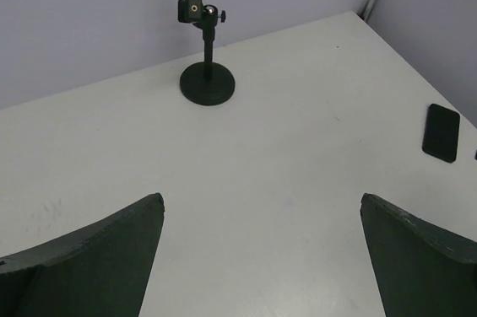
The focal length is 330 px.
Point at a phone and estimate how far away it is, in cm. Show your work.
Position in the image: (441, 132)
Edges: (424, 131), (458, 135)
Size in the image = sqrt((458 - 424)**2 + (135 - 131)**2) = 34 px
Actual size ~ 7.7 cm
Depth = focal length * actual size / size in the image = 330 * 7.7 / 34 = 74.7 cm
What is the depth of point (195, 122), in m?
0.622
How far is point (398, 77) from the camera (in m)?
0.785
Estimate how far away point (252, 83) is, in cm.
69.7
